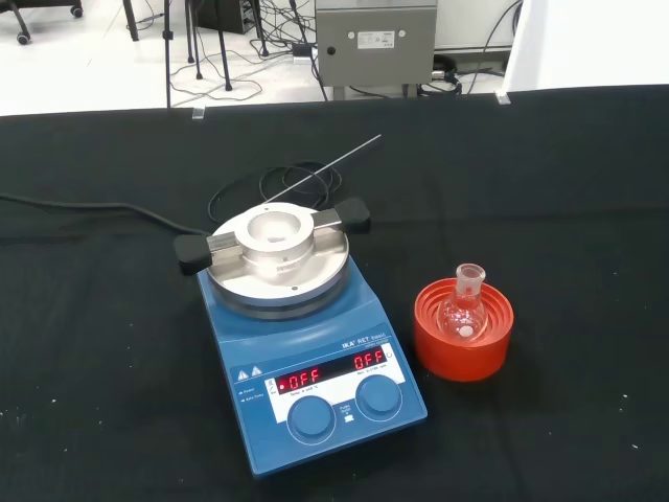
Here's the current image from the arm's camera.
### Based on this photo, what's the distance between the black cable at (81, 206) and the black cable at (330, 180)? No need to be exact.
33 cm

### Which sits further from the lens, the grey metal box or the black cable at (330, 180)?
The grey metal box

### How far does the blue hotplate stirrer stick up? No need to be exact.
12 cm

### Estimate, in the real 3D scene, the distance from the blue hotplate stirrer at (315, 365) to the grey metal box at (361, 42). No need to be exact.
196 cm

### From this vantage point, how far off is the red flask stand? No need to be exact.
60 cm

